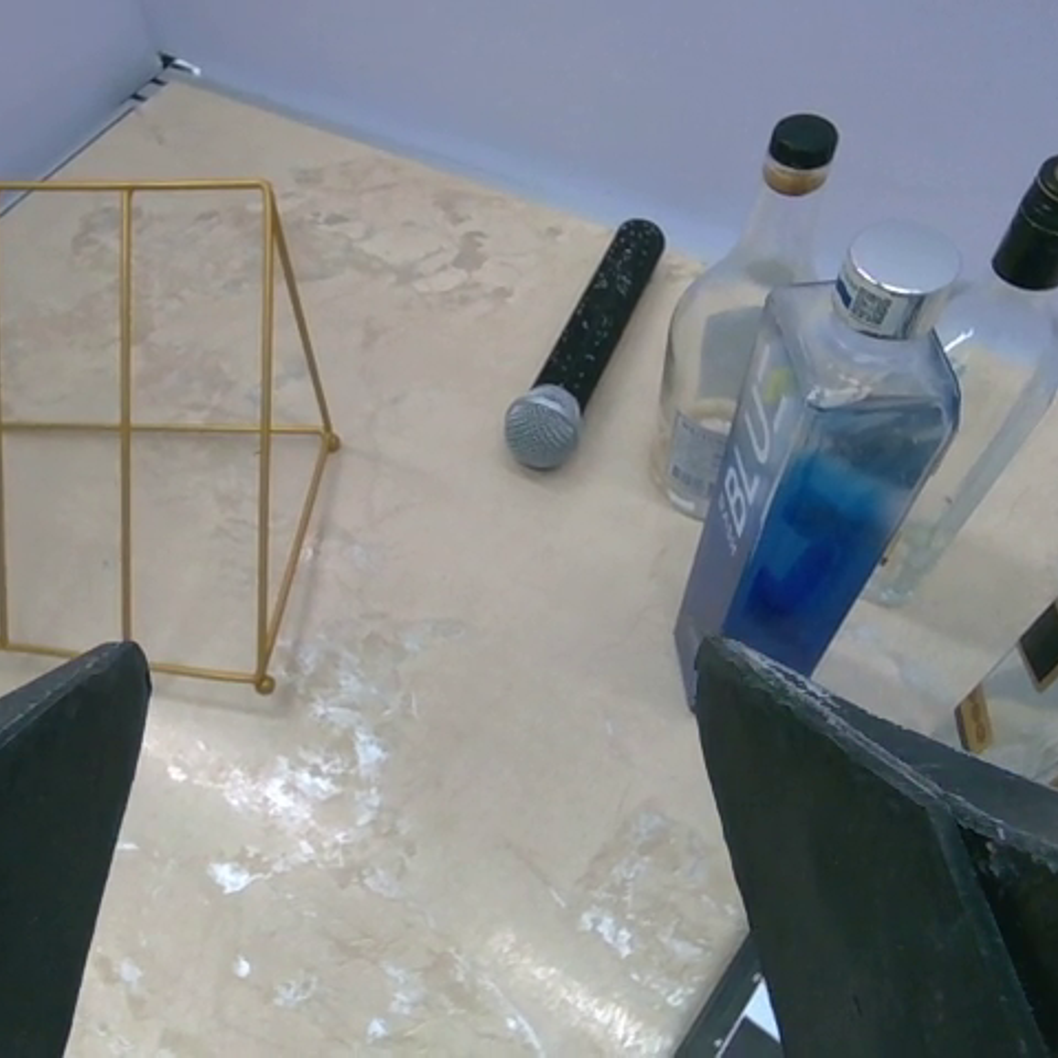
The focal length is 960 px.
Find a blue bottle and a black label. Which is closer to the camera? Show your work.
Blue bottle: at (843, 428), depth: about 33.0 cm
Black label: at (1050, 649), depth: about 39.8 cm
Compare the depths: 33.0 < 39.8
Closer: blue bottle
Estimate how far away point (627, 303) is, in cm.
68.6
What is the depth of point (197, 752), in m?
0.563
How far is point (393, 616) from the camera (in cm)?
60.0
